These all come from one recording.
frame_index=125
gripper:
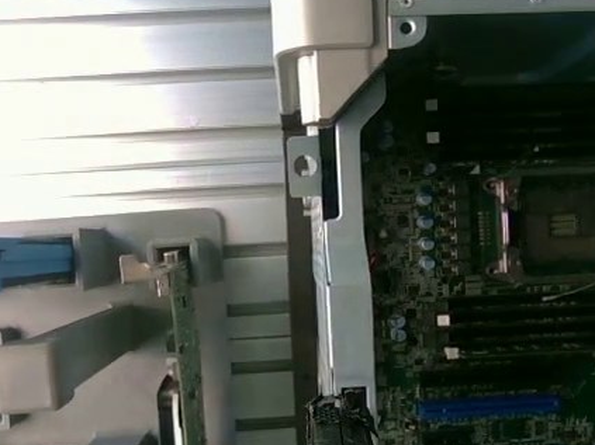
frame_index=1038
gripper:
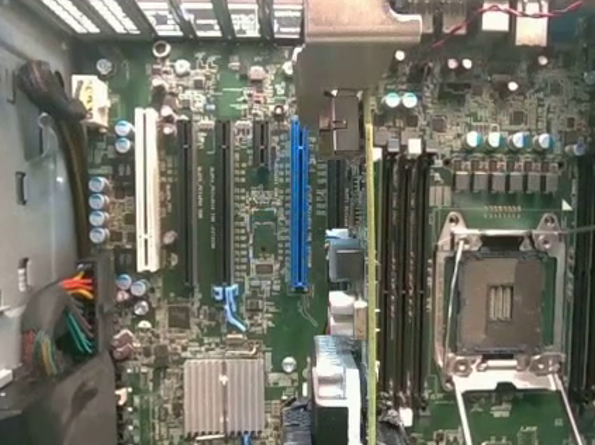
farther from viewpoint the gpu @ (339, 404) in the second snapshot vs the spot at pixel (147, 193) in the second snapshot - the spot at pixel (147, 193) in the second snapshot
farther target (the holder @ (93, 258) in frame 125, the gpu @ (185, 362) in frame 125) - the holder
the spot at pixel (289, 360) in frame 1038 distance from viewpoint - 30.9 cm
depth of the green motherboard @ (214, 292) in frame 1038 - 30.1 cm
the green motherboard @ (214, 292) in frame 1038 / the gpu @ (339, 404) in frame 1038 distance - 18.7 cm
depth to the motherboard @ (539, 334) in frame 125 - 35.2 cm
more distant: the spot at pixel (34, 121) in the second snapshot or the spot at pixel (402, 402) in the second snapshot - the spot at pixel (402, 402) in the second snapshot
